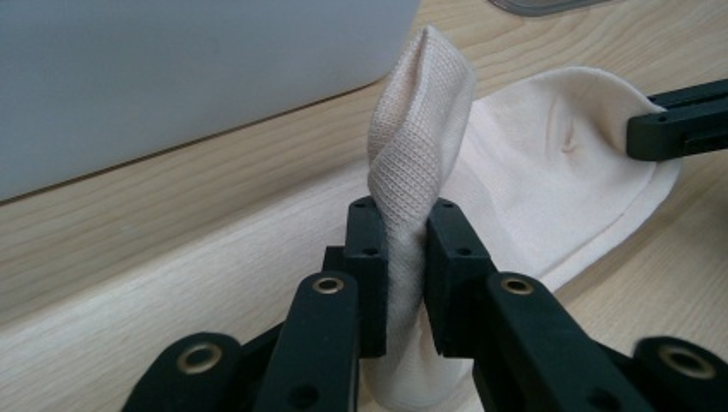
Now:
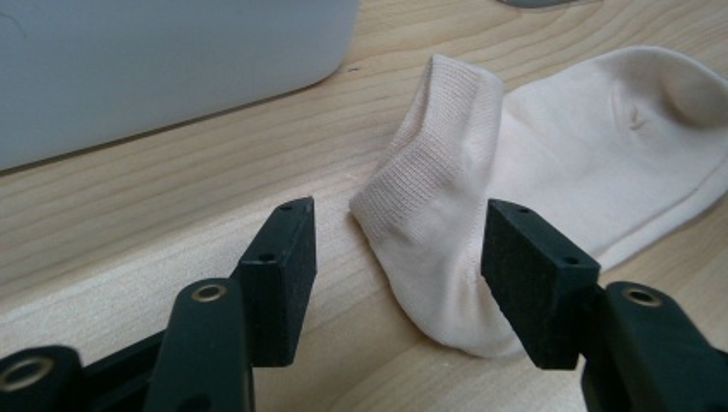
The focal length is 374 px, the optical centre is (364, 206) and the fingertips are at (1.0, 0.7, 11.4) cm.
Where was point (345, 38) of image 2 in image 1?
[401, 44]
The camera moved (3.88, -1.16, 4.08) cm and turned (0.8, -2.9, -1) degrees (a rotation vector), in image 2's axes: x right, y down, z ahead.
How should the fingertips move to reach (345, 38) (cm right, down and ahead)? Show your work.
Same point in image 1: (401, 44)
Lens distortion: small
Without the rotation = (401, 44) rotated by (-0.8, 2.9, 1) degrees = (423, 50)
Disparity in x = 423 - 345 = 78 px
Pixels from centre = 423 - 364 = 59 px
Depth = (focal length · move right - pixels from centre · move ahead) / disparity = (374 · 3.88 - 59 · 4.08) / 78 = (1451.12 - 240.72) / 78 = 1210.4 / 78 = 15.5 cm
Right of the camera = (x - centre x) · depth / focal length = (345 - 364) · 15.5 / 374 = -0.8 cm
Down from the camera = (y - centre y) · depth / focal length = (38 - 206) · 15.5 / 374 = -7.0 cm
Offset = (right, down, depth) - fingertips = (-0.8, -7.0, 15.5) - (1.0, 0.7, 11.4) = (-1.8, -7.7, 4.1) cm
If I closed now, would that point be between the fingertips? no
